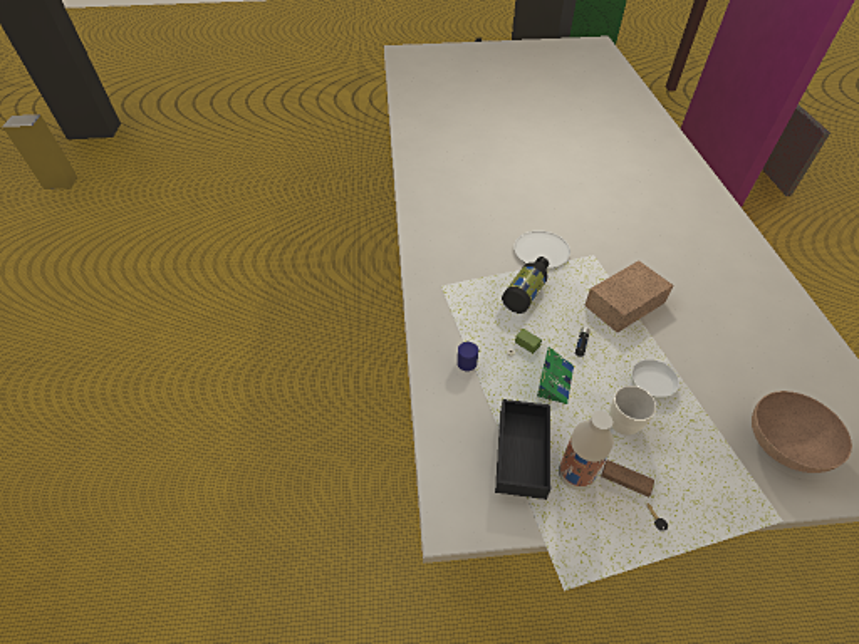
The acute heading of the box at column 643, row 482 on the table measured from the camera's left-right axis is 27 deg.
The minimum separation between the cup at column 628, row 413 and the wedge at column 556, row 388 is 7.4 cm.
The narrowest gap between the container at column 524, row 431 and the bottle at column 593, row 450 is 2.0 cm.
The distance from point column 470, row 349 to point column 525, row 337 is 12.4 cm.
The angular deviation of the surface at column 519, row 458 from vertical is 90 deg.
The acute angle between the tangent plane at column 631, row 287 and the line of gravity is 90 deg.
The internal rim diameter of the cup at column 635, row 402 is 6.5 cm.
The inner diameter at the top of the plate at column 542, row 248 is 12.6 cm.
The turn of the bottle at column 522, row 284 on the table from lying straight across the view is 58 deg.
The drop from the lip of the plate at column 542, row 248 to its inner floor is 0.7 cm.
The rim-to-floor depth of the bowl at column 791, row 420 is 5.4 cm.
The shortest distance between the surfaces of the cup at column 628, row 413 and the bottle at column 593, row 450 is 7.5 cm.
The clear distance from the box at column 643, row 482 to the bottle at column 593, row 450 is 1.0 cm.
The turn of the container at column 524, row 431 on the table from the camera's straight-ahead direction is 9 deg.
